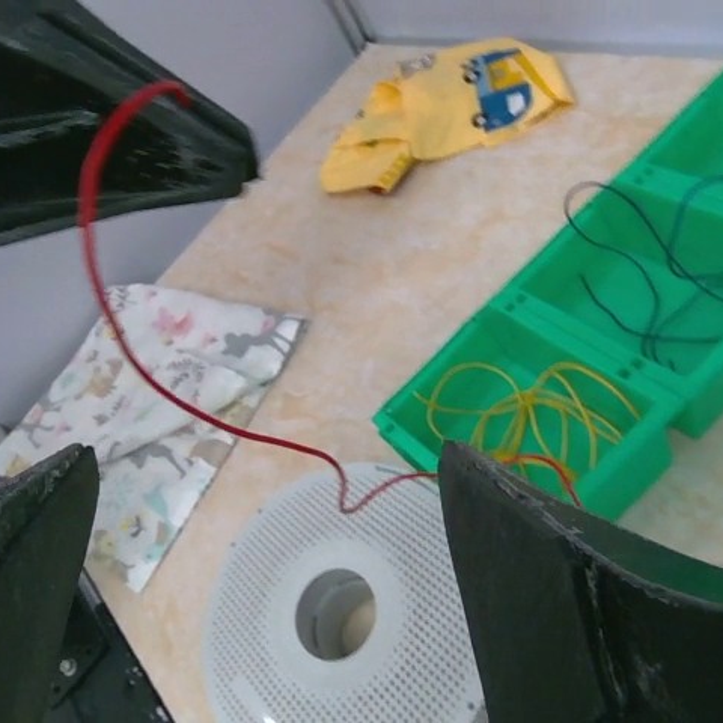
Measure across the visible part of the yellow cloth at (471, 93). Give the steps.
Actual size ≈ 24.5 cm
Edges: (328, 155), (553, 59)
Size in pixels = √((553 − 328)² + (155 − 59)²) = 245 px
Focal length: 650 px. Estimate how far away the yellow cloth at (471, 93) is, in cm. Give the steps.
Distance = focal length × actual size / size in pixels = 650 × 24.5 / 245 = 65.0 cm
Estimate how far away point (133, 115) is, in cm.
14.2
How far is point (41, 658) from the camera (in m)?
0.112
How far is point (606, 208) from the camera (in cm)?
47.2
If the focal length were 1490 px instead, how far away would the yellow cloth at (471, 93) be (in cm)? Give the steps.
Distance = focal length × actual size / size in pixels = 1490 × 24.5 / 245 = 149.0 cm
